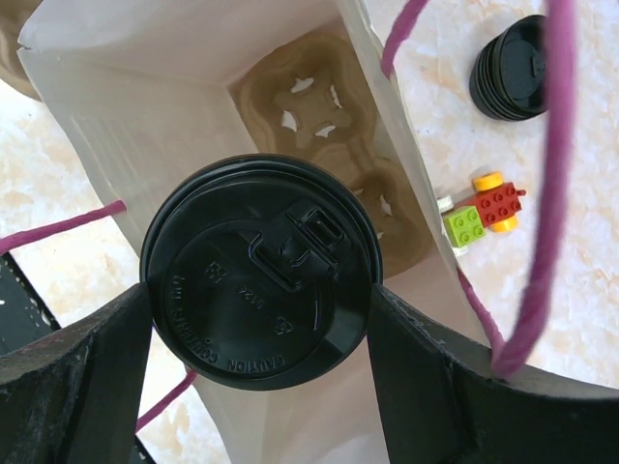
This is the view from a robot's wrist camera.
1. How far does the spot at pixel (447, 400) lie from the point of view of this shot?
About 0.083 m.
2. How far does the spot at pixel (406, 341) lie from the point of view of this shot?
About 0.106 m.
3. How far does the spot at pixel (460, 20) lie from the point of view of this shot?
About 0.462 m.
